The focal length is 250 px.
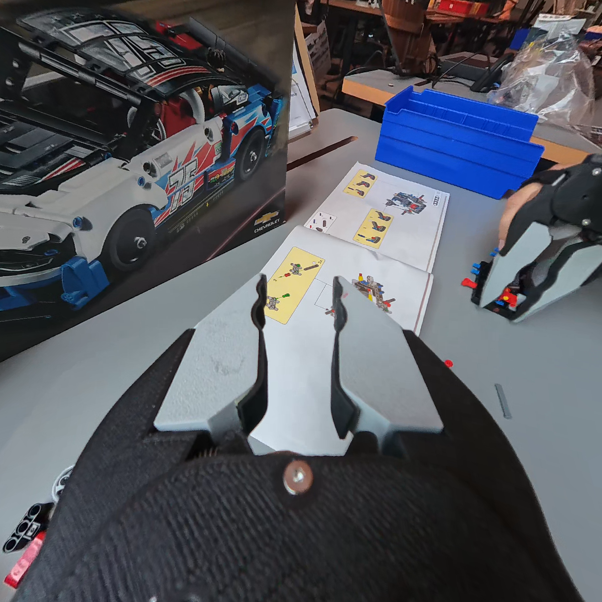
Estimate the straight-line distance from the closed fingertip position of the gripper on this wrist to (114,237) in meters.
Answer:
0.187

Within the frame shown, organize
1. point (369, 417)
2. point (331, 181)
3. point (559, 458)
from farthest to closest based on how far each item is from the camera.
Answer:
point (331, 181)
point (559, 458)
point (369, 417)

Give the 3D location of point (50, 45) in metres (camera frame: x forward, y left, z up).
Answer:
(0.142, 0.141, 0.144)

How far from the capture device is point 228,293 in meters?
0.291

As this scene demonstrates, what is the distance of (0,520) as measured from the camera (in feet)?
0.528

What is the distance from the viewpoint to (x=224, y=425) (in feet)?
0.213

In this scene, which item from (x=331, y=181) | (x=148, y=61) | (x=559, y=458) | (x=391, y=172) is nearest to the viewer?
(x=148, y=61)

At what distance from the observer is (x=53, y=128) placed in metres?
0.162

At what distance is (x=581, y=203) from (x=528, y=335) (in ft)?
0.477

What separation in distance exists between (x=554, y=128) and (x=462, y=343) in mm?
700

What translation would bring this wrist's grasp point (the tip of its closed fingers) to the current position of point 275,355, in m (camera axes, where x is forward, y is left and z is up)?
(0.096, 0.025, -0.068)

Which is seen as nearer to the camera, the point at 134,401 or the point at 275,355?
the point at 134,401

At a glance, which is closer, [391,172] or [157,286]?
[157,286]

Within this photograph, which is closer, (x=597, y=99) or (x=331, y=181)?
(x=331, y=181)

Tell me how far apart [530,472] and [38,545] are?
35.0 centimetres

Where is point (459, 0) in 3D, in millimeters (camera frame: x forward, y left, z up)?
(3641, -2289, 4337)

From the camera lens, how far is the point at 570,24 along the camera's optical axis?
61.0 cm

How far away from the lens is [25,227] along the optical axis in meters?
0.180

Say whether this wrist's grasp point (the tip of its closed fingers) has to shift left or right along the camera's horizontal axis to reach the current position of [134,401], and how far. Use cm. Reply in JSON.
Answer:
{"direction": "left", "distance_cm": 4.5}

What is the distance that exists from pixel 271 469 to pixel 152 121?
25.3 cm

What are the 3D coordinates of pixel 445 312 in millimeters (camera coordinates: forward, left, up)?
(306, -175, -14)

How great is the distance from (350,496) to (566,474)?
0.939 ft

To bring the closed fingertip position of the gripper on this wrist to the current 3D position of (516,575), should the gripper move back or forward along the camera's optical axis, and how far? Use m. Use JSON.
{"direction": "back", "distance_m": 0.113}

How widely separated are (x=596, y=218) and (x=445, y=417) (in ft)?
0.992

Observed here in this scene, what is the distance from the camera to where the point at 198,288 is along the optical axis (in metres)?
0.291

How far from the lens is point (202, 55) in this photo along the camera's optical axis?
0.636 feet

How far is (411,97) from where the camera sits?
610mm
